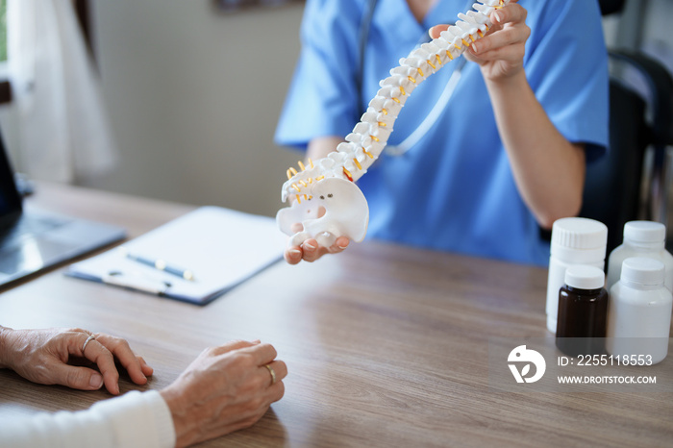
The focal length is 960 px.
Edge to edge, the white pill bottle at x=572, y=253 spans 6 centimeters.
To grasp the brown pill bottle at x=582, y=311, the gripper must open about 5 centimeters.
Measured end to end, the clipboard at x=190, y=250 is approximately 29 centimeters.
The range from the camera to the clipboard at x=190, y=250 is 126 centimeters.
At its longest, the white pill bottle at x=572, y=253 measures roughly 12 centimeters.
Tip to tip, the brown pill bottle at x=582, y=311 measures about 9 centimeters.
